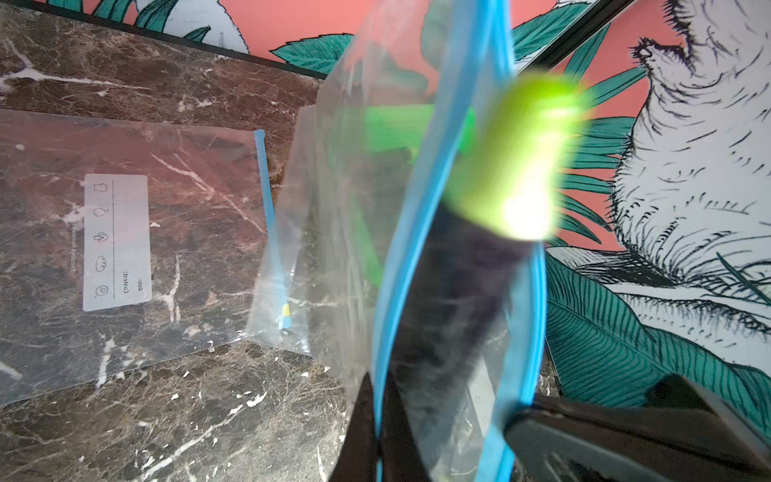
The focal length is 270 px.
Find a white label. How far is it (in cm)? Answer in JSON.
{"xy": [116, 242], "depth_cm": 28.9}
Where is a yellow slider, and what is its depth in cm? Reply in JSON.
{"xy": [285, 312], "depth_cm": 34.8}
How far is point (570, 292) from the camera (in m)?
0.599
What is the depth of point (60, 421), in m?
0.237
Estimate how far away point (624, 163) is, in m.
0.515
